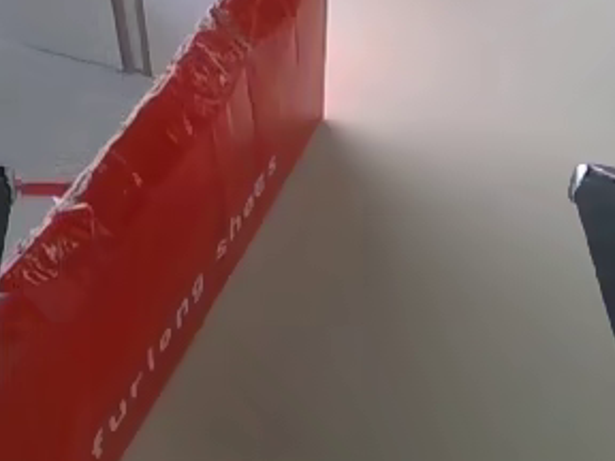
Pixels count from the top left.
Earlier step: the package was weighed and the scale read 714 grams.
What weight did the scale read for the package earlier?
The scale read 714 grams.
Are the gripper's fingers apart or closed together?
Apart
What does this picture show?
A close view of a red panel with pale lettering and a worn, shiny top edge, next to a plain pale surface, with dark gripper tips at the left and right edges.
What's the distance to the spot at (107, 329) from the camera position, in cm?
18.7 centimetres
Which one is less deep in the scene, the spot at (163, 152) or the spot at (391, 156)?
The spot at (163, 152)
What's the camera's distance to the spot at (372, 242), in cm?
26.4 centimetres
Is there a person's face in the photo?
No, there is no face in the photo.
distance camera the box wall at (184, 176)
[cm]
20.1 centimetres
